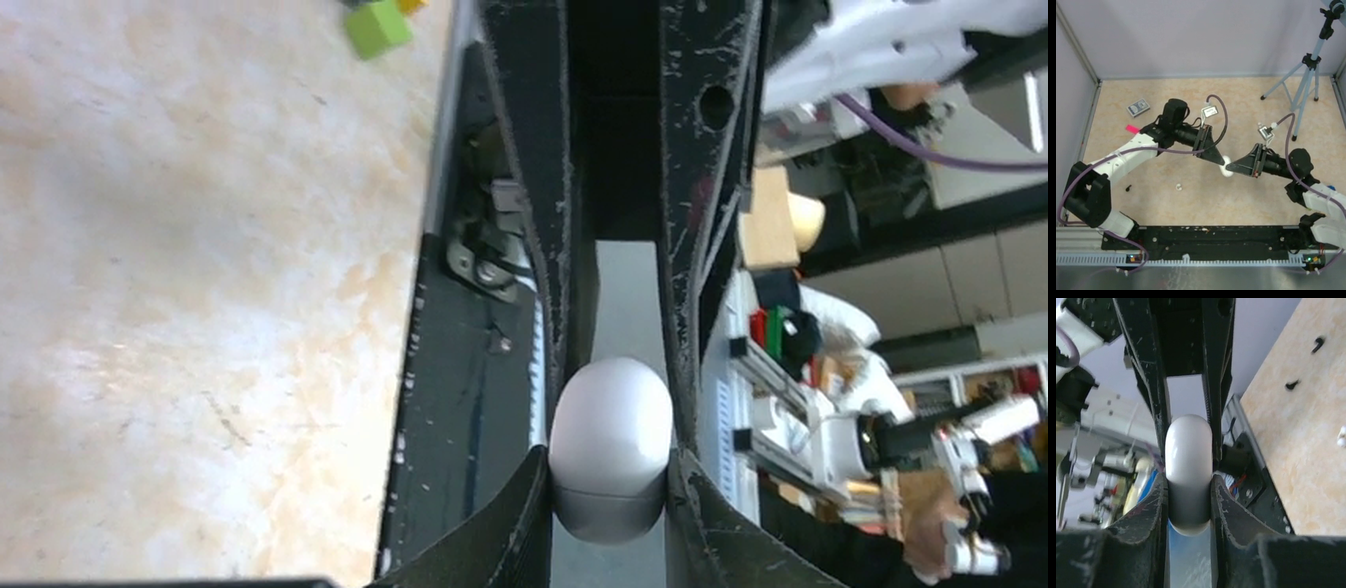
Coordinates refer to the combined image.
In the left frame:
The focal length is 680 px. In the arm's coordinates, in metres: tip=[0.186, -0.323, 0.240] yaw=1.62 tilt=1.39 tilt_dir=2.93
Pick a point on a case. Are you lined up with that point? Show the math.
Case: at (611, 450)
Going straight down, the gripper lands at: (134, 546)
Offset right in the picture: about -0.020 m, after correcting for the viewing angle (in raw pixels, the point is right of the landing spot)
Offset up in the picture: about -0.004 m
Picture right, in the arm's axes = (cos(yaw), sin(yaw)) = (cos(1.62), sin(1.62)) = (-0.049, 0.999)
Picture up, in the arm's axes = (-sin(yaw), cos(yaw)) = (-0.999, -0.049)
Move = offset right * picture right + offset up * picture up = -0.020 * (-0.049, 0.999) + (-0.004) * (-0.999, -0.049) = (0.005, -0.020) m
New position = tip + move = (0.186, -0.323) + (0.005, -0.020) = (0.191, -0.343) m
Distance to move = sqrt(0.005^2 + (-0.020)^2) = 0.021 m
Lined up (within 0.02 m)? 0.021 >= 0.02, so no
